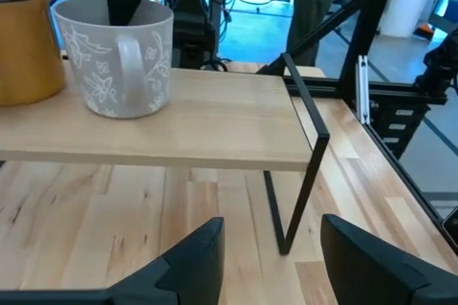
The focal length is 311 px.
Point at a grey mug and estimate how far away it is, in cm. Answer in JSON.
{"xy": [120, 60], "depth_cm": 25.4}
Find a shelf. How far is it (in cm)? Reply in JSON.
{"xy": [222, 125], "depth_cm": 32.3}
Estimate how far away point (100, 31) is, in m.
0.25
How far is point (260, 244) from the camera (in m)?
0.40
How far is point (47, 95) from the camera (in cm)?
31.8
